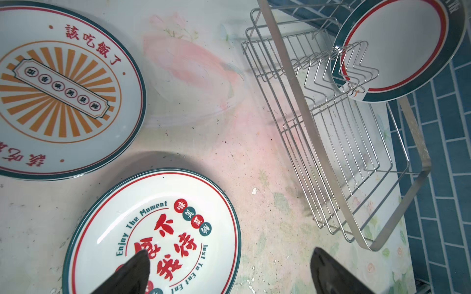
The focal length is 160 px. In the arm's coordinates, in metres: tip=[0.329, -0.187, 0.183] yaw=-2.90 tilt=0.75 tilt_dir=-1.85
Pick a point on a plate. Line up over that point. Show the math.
Plate: at (165, 212)
Where the gripper would land: (180, 217)
Error right in the image ~ -0.020 m
Error up in the image ~ 0.007 m
Image right, in the arm's axes = (cos(yaw), sin(yaw)) = (cos(-2.90), sin(-2.90)) = (-0.971, -0.239)
Image up, in the arm's axes = (-sin(yaw), cos(yaw)) = (0.239, -0.971)
Move = error right * image right + error up * image up = -0.020 * (-0.971, -0.239) + 0.007 * (0.239, -0.971) = (0.021, -0.002) m
Goal = tip + move = (0.329, -0.187) + (0.021, -0.002) = (0.350, -0.189) m
Distance to move = sqrt(0.021**2 + (-0.002)**2) = 0.021 m
Lined up already (within 0.02 m)? 0.021 >= 0.02, so no
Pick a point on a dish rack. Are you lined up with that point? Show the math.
Dish rack: at (332, 132)
Where the gripper would land: (180, 217)
Error right in the image ~ 0.371 m
Error up in the image ~ 0.170 m
Image right, in the arm's axes = (cos(yaw), sin(yaw)) = (cos(-2.90), sin(-2.90)) = (-0.971, -0.239)
Image up, in the arm's axes = (-sin(yaw), cos(yaw)) = (0.239, -0.971)
Move = error right * image right + error up * image up = 0.371 * (-0.971, -0.239) + 0.170 * (0.239, -0.971) = (-0.320, -0.254) m
Goal = tip + move = (0.329, -0.187) + (-0.320, -0.254) = (0.009, -0.441) m
Distance to move = sqrt((-0.320)**2 + (-0.254)**2) = 0.409 m
Lined up (within 0.02 m)? 0.409 >= 0.02, so no
